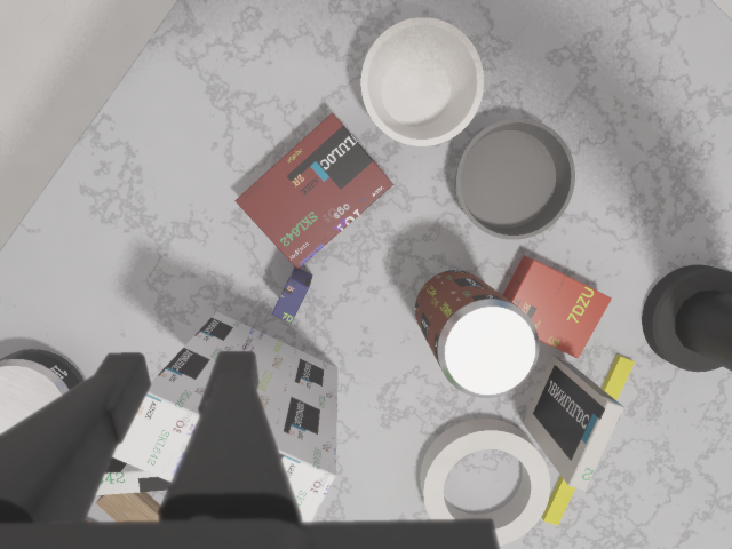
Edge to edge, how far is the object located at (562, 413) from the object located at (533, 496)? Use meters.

Roughly 0.007 m

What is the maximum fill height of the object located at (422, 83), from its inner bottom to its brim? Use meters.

Roughly 0.037 m

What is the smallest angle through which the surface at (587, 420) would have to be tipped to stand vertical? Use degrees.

Roughly 0°

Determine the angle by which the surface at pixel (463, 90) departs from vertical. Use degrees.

Roughly 21°

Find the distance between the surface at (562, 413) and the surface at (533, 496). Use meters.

Roughly 0.095 m

